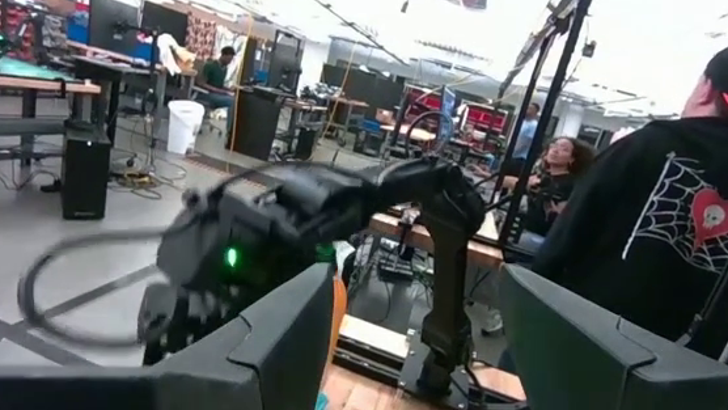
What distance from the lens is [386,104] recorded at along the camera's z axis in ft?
18.361

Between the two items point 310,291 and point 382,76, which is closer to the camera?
point 310,291

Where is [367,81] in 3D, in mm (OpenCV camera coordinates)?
(49, -1629, 5642)

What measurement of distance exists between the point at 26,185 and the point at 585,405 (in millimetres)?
4293

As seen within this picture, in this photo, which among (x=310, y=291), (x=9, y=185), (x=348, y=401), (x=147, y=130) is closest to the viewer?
(x=310, y=291)

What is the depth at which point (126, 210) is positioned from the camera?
3.376m

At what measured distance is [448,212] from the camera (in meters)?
0.545

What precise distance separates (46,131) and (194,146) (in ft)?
6.957

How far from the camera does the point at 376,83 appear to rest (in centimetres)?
560.5

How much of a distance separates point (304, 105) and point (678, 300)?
5.343m

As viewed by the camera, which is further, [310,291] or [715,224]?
[715,224]

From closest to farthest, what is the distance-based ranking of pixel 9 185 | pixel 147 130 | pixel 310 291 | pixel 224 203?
1. pixel 310 291
2. pixel 224 203
3. pixel 9 185
4. pixel 147 130

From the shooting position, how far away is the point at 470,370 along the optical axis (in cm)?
76.9

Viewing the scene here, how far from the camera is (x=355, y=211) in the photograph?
14.85 inches

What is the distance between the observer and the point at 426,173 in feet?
1.560

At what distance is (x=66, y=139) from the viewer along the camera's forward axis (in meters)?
2.925

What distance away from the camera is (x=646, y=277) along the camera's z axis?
0.889m

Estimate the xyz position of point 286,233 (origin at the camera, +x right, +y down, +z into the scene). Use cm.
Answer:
(-6.1, 2.3, 33.7)

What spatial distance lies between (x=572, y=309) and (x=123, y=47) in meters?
4.833

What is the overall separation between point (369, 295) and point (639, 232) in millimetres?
1979

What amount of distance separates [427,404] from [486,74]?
5008mm

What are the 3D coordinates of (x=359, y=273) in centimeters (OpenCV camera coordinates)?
(-2.8, 45.2, 281.7)

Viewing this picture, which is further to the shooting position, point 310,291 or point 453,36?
point 453,36
